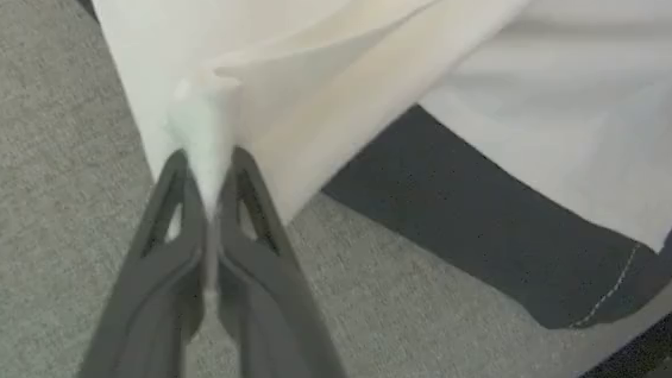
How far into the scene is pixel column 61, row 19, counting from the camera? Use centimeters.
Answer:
16.0 centimeters
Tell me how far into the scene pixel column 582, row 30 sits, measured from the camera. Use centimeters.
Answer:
18.6 centimeters
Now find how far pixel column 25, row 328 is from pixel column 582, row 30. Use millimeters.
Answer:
184 millimeters
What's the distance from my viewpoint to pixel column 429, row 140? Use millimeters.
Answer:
189 millimeters
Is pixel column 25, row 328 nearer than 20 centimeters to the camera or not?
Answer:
yep
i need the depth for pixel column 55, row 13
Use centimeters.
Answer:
16.0 centimeters
